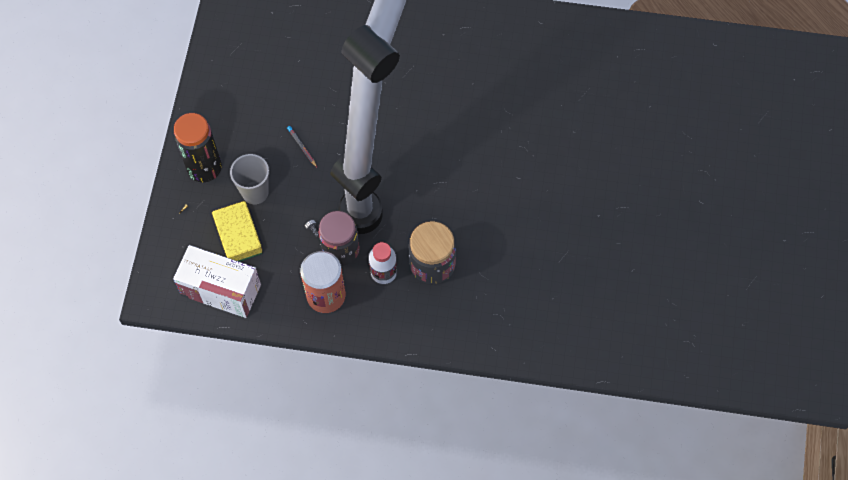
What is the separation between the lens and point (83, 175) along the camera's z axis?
3.513m

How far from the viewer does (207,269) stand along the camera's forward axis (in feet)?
7.778

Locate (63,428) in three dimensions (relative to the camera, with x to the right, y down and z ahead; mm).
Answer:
(-821, 430, 3259)

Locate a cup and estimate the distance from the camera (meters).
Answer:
(251, 178), 2.508 meters

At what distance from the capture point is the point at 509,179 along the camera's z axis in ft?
8.257

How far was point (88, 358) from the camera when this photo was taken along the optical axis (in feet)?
10.909

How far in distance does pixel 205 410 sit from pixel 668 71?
1.352m

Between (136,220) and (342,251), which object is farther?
(136,220)

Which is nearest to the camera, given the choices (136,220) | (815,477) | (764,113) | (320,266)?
(320,266)

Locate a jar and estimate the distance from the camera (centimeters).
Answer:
(197, 147), 239.8 centimeters

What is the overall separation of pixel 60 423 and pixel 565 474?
3.782ft

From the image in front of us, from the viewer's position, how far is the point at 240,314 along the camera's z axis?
241.2 centimetres

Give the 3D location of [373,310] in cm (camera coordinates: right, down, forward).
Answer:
(-8.6, 11.9, 242.3)

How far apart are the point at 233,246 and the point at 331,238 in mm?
185

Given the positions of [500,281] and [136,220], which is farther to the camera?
[136,220]

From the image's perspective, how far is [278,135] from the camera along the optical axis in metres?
2.557

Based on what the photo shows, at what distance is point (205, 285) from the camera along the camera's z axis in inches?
92.89

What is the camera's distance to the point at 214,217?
8.069ft

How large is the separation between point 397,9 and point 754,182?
2.568 feet
